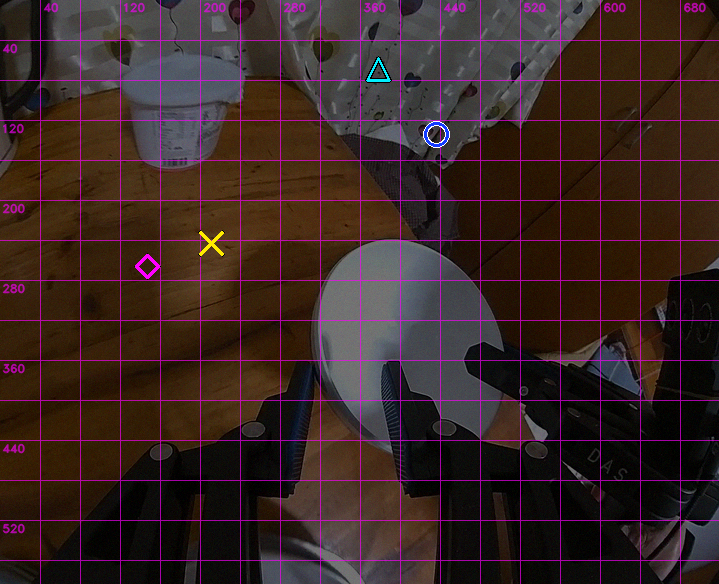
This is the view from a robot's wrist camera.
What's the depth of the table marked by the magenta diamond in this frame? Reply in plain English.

Looks like 19.3 cm.

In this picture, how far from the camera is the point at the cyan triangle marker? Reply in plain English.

It's about 57.7 cm away.

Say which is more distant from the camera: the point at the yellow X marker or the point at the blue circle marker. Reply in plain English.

The point at the blue circle marker is farther.

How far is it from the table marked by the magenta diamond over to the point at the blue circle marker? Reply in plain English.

Approximately 83.0 cm.

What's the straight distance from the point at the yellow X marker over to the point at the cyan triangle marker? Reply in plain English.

My estimate is 61.5 cm.

